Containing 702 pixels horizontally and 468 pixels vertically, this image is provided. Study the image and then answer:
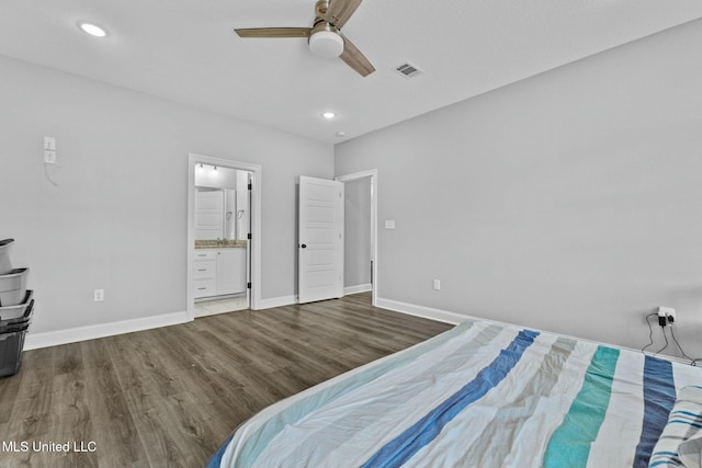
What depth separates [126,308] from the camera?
11.5 feet

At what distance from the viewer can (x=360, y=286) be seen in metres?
6.06

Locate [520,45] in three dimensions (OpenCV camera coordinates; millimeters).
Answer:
(1488, -1656, 2713)

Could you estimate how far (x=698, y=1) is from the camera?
2.23 m

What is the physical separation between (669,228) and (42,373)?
518 cm

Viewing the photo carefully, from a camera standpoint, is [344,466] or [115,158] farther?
[115,158]

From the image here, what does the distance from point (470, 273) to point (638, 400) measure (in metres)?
2.79

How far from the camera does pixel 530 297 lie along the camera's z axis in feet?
10.6

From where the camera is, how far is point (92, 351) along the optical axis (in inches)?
115

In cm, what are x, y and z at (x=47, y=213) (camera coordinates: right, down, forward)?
(-303, -21, 309)

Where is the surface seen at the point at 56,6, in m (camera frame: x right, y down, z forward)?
(-2.16, -1.68, 2.27)

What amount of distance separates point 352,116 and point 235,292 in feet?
12.0

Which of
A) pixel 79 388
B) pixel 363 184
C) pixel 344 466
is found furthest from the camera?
pixel 363 184

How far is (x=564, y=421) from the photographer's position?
892 millimetres

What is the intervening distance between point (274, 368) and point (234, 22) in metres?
2.80

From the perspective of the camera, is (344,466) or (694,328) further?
(694,328)

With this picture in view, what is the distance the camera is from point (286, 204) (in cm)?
495

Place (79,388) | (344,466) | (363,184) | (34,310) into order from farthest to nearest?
(363,184), (34,310), (79,388), (344,466)

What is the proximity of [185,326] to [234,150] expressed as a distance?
2.40m

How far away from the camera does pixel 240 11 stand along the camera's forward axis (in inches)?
91.8

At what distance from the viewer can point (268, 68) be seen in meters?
3.08

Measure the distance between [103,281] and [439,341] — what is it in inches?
143

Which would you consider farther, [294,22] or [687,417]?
[294,22]
